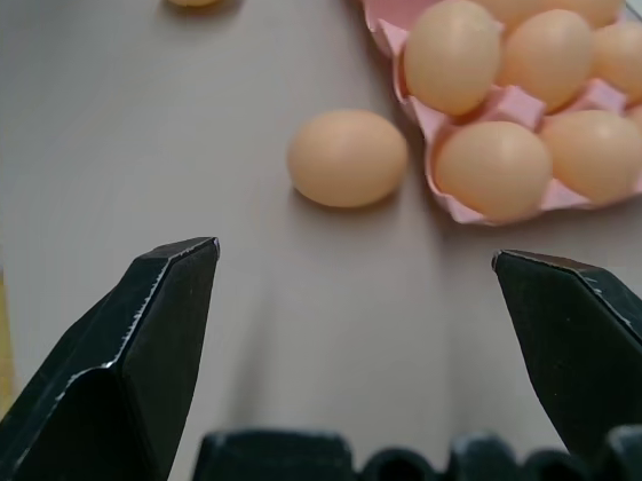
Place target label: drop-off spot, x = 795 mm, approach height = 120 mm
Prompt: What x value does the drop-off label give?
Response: 795 mm

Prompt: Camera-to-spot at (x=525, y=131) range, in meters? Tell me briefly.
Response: 0.171m or so.

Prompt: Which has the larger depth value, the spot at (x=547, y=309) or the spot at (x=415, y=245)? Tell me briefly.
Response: The spot at (x=415, y=245) is further.

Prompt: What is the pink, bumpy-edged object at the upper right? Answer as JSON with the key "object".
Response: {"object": "egg carton"}

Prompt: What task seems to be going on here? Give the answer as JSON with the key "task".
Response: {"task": "picking up loose eggs, probably to put them in the carton"}

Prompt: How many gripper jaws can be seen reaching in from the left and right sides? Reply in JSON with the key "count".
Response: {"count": 2}

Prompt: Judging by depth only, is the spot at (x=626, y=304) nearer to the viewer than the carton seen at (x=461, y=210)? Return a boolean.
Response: true

